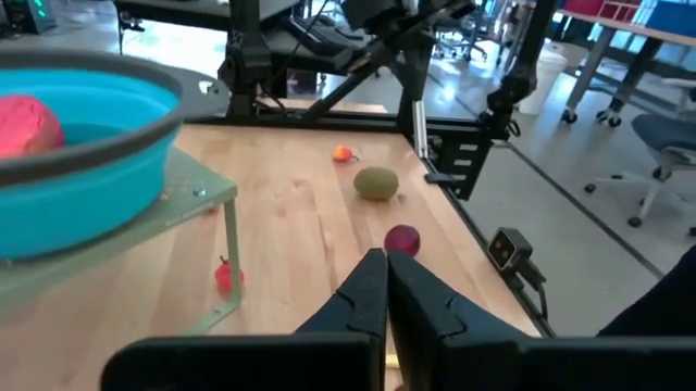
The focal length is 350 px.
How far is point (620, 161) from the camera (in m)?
3.013
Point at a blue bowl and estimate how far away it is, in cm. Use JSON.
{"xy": [78, 189], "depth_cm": 17.7}
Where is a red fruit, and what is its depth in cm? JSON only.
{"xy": [402, 239], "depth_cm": 44.5}
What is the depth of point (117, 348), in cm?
32.0
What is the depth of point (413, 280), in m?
0.081
